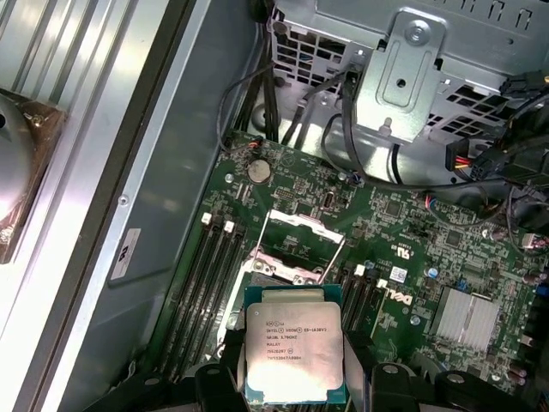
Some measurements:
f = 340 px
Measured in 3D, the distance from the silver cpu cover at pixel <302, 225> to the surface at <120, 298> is 0.156 metres.
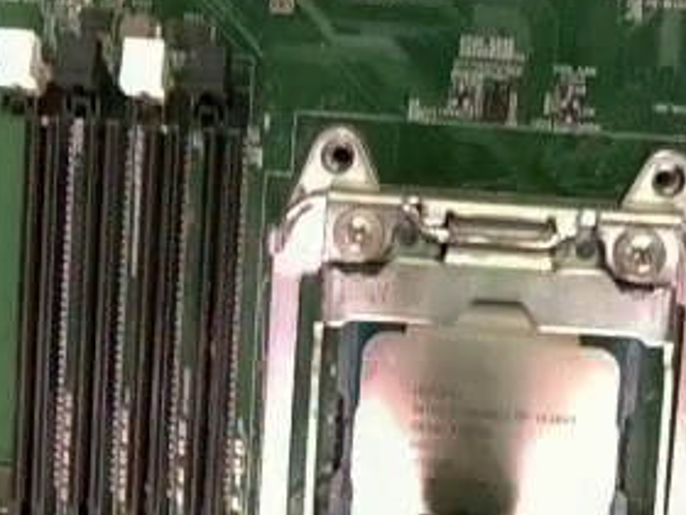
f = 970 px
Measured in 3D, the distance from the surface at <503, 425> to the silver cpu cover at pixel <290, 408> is 0.037 metres.
